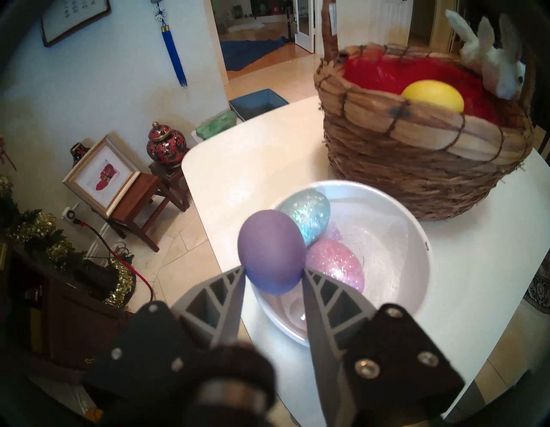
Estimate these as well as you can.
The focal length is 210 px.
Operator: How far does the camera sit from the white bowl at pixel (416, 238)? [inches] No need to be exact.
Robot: 6
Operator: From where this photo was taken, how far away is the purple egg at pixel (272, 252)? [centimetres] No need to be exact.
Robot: 11
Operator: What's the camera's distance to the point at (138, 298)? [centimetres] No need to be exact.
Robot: 97
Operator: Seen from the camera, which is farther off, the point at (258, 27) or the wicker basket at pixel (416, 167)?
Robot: point at (258, 27)
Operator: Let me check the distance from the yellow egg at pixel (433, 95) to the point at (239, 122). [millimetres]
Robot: 1234
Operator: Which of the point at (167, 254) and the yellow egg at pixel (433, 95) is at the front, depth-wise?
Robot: yellow egg at pixel (433, 95)
